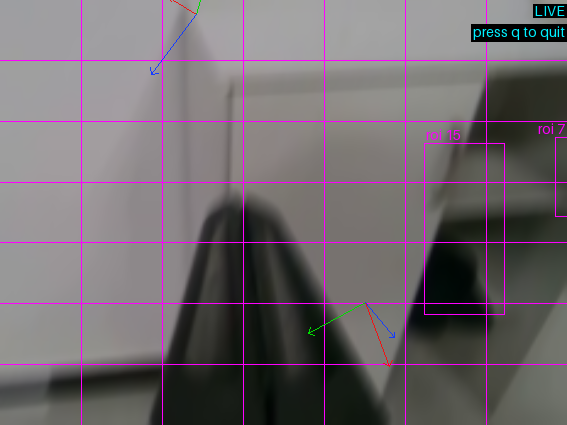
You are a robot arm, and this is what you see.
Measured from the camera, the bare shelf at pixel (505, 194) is 736 millimeters away.
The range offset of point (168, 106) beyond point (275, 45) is 212 millimeters.
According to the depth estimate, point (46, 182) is 740 millimeters from the camera.
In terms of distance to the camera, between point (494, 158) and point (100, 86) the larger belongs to point (494, 158).
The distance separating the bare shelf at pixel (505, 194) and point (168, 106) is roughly 463 millimeters.
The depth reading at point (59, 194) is 756 millimeters.
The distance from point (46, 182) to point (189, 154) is 220 millimeters.
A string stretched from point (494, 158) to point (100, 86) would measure 560 millimeters.
